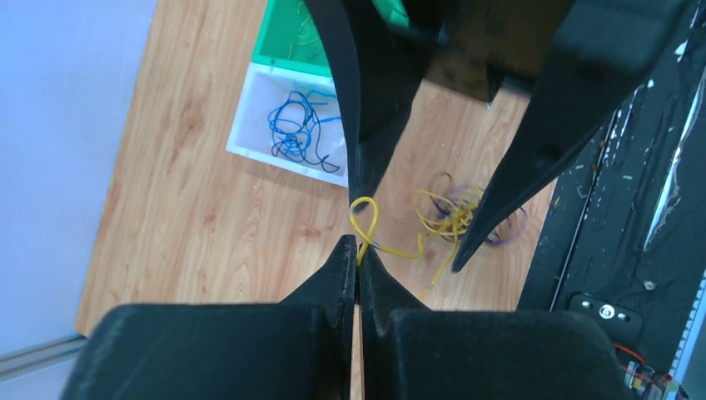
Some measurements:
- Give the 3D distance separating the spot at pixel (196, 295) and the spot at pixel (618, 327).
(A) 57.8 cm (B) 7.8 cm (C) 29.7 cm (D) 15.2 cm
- (A) 57.8 cm
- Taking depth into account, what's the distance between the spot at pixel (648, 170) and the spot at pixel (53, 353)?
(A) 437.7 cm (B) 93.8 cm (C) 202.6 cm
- (B) 93.8 cm
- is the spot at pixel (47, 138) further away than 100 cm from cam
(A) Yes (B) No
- (B) No
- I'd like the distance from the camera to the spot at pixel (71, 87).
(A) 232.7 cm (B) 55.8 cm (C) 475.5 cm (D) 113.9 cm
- (B) 55.8 cm
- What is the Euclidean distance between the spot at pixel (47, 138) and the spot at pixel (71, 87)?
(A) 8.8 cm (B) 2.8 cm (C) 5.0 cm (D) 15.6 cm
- (A) 8.8 cm
